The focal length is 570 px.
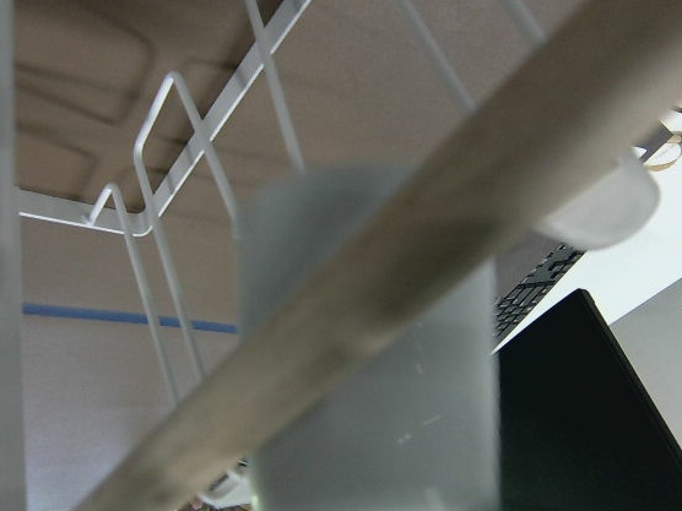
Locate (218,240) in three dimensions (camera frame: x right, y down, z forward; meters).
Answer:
(-0.069, -0.008, 0.321)

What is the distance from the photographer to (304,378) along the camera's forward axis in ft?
0.237

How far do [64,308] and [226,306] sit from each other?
9.6 cm

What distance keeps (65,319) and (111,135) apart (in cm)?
14.2

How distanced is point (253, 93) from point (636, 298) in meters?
0.889

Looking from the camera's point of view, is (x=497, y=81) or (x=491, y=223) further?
(x=497, y=81)

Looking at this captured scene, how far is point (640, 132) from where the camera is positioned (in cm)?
6.0

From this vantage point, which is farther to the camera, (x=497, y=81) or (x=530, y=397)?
(x=530, y=397)

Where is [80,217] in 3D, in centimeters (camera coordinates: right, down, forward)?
(-12.0, -1.8, 26.3)

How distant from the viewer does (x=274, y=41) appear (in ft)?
0.711

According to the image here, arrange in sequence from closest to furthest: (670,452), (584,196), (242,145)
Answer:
(584,196), (242,145), (670,452)

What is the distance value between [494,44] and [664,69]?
0.230 meters

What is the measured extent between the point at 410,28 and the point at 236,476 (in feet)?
0.621

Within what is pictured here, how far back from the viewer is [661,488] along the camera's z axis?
394 mm

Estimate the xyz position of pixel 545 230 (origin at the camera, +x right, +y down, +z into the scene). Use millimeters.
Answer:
(37, -4, 101)

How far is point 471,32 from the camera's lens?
0.259m

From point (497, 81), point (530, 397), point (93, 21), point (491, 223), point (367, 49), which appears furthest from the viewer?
point (530, 397)

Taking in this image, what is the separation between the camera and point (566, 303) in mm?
476

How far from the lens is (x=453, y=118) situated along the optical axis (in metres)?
0.302

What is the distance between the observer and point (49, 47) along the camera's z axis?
0.674ft

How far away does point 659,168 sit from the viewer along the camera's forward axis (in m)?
0.602

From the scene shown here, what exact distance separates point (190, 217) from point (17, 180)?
3.16 inches

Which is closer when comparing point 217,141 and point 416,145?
point 217,141
